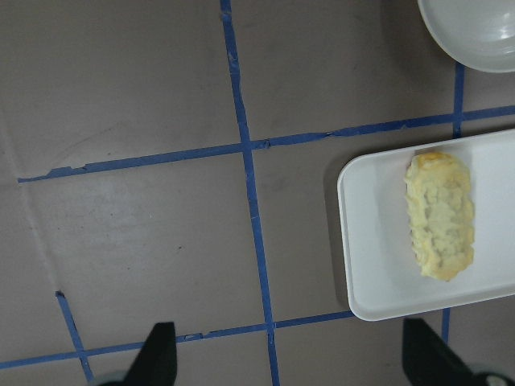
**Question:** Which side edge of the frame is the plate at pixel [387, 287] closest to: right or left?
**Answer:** right

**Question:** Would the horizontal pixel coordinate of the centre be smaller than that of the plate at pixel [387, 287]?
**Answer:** yes

